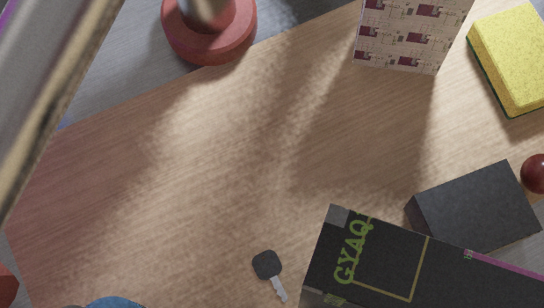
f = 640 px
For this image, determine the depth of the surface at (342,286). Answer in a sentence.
The surface at (342,286) lies at roughly 41.8 centimeters from the camera.
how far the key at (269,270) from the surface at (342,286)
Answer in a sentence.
The straight-line distance between the key at (269,270) and the surface at (342,286) is 23.5 centimeters.
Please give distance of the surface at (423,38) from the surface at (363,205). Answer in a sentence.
The estimated distance from the surface at (363,205) to the surface at (423,38) is 18.2 centimeters.
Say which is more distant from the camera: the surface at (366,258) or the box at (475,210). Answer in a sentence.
Comparing the surface at (366,258) with the box at (475,210), the object at greater depth is the box at (475,210).
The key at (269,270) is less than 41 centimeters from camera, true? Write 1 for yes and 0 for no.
0
